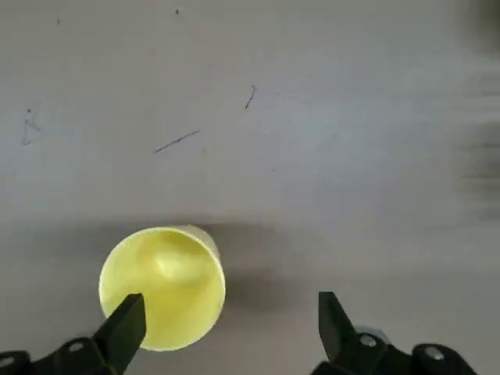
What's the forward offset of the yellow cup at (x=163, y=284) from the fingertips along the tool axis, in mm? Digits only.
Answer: 90
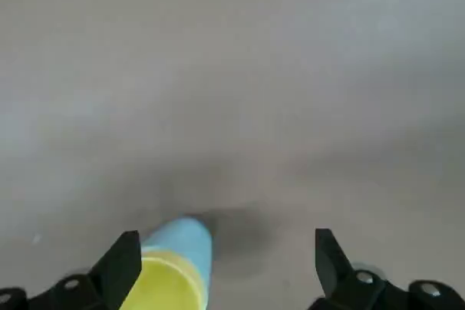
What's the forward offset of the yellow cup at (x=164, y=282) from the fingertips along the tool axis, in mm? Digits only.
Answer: 52
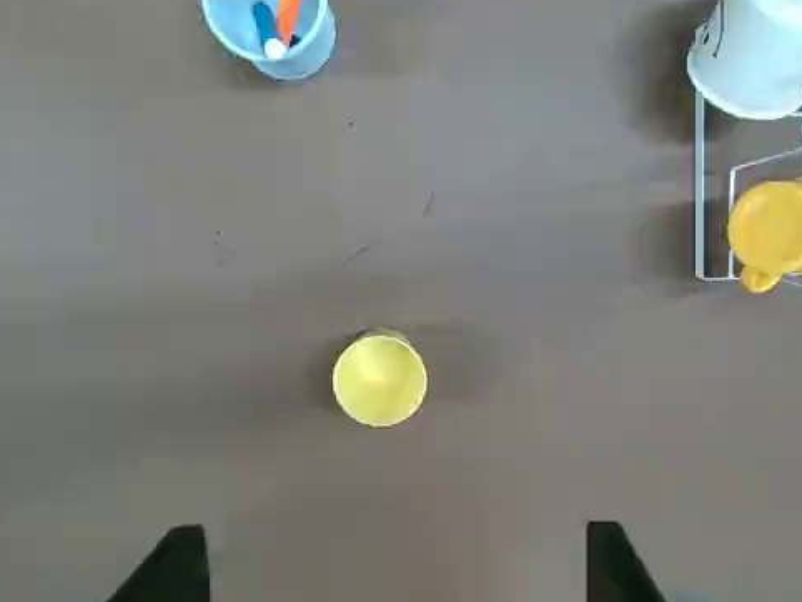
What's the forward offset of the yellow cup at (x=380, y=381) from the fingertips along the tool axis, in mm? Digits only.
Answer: 398
